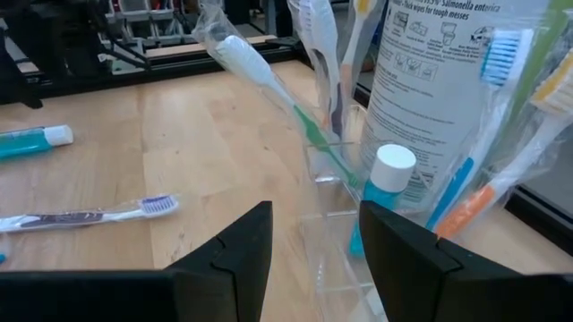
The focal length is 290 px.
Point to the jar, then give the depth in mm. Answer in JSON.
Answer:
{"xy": [448, 89], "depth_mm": 180}

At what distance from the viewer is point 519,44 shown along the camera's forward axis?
0.13m

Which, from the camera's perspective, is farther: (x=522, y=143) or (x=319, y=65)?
(x=319, y=65)

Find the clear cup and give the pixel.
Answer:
(345, 210)

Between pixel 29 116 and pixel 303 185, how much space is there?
39.1 centimetres

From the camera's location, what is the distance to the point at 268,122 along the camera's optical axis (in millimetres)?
386

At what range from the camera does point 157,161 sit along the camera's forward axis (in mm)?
316

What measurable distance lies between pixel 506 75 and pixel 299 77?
1.293ft

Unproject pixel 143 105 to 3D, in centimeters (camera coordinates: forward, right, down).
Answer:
(42.0, -21.1, -8.2)

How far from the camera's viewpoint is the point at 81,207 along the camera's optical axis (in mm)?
262

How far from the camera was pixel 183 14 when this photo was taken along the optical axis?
6.149 feet

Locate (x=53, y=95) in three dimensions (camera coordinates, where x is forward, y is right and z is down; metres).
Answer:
(0.436, -0.358, -0.102)

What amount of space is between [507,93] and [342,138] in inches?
4.02

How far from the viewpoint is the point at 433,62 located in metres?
0.18

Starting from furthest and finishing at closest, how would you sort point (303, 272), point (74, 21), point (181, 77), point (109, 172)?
point (181, 77), point (74, 21), point (109, 172), point (303, 272)

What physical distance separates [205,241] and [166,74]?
0.36 metres

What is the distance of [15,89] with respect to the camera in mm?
265

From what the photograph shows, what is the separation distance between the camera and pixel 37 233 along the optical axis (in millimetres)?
239

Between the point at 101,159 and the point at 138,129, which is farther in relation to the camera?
the point at 138,129
